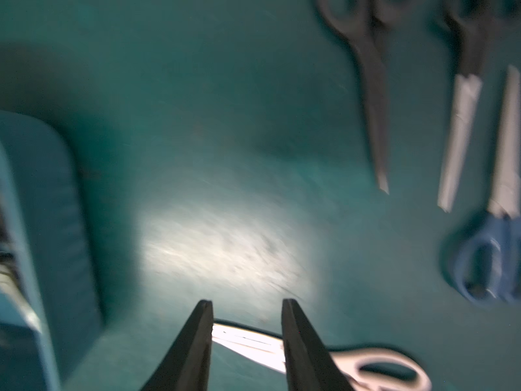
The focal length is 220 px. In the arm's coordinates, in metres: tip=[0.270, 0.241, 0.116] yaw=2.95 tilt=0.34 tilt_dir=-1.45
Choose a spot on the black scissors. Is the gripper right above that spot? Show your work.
Black scissors: at (363, 30)
Spot straight below the gripper: (248, 236)
Error right in the picture ≈ 0.082 m
Error up in the picture ≈ 0.152 m
Picture right, in the arm's axes = (cos(yaw), sin(yaw)) = (cos(2.95), sin(2.95)) = (-0.982, 0.190)
Picture up, in the arm's axes = (-sin(yaw), cos(yaw)) = (-0.190, -0.982)
Move = error right × picture right + error up × picture up = 0.082 × (-0.982, 0.190) + 0.152 × (-0.190, -0.982) = (-0.109, -0.134) m
Target = tip + move = (0.270, 0.241) + (-0.109, -0.134) = (0.161, 0.107) m
Length of the move = √((-0.109)² + (-0.134)²) = 0.173 m
Lined up (within 0.02 m)? 0.173 ≥ 0.02, so no
